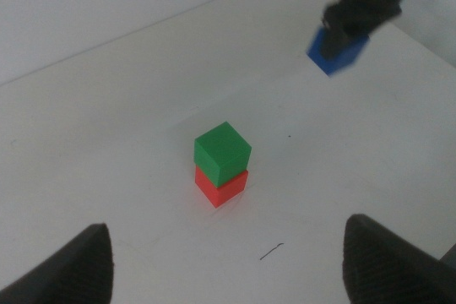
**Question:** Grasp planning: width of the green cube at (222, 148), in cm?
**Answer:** 6.6

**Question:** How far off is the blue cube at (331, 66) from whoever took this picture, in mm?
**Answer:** 476

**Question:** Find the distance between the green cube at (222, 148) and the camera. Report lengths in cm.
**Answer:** 45.0

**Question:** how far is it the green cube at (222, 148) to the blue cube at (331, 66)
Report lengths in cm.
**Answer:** 17.2

